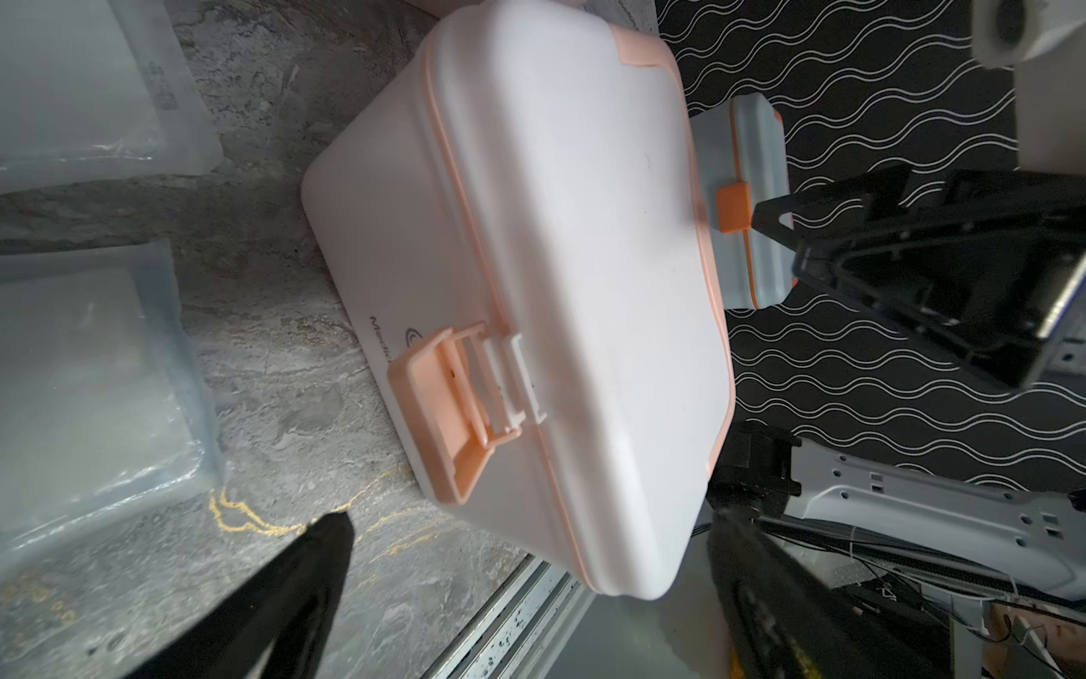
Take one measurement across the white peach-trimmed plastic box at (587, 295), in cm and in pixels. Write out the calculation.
True size ≈ 19.8 cm
Endpoints: (360, 340), (715, 270)
Apparent size = √((715 - 360)² + (340 - 270)²) = 362 px
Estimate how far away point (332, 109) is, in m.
0.214
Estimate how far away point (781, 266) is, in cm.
40.2
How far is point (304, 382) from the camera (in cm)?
19.5
